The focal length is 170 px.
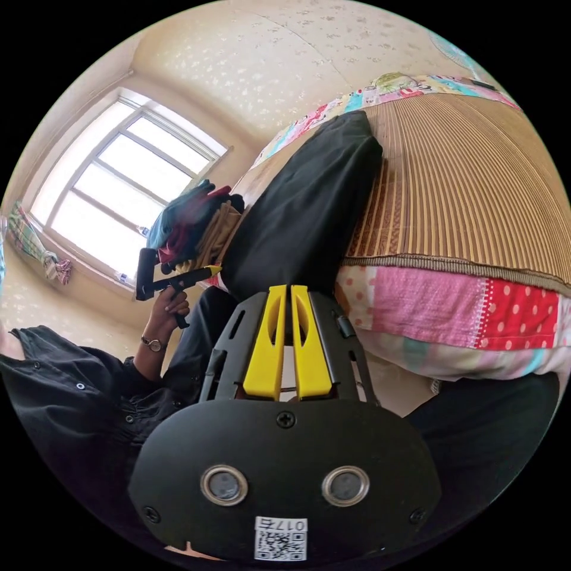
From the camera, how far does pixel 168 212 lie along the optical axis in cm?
37.2

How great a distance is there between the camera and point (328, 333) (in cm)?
8.1

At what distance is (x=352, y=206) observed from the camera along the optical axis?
19.3cm

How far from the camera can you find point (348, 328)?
0.083 meters

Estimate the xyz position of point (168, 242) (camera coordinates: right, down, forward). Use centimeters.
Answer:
(-34.0, -14.4, 40.1)

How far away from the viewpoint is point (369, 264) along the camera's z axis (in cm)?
16.7

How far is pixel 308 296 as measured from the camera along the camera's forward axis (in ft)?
0.359

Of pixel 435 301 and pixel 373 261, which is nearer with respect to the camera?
pixel 435 301

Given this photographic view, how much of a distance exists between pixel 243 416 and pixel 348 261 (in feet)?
0.612

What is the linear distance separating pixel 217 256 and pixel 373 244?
1.621 ft

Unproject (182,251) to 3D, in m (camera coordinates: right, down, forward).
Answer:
(-0.326, -0.126, 0.456)

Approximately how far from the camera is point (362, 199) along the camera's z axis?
198mm

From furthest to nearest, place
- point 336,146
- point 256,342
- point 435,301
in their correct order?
point 336,146
point 435,301
point 256,342

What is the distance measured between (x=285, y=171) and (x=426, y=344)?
20.04 inches

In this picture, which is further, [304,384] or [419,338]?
[419,338]

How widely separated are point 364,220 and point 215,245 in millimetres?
475

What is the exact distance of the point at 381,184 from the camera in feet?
0.648
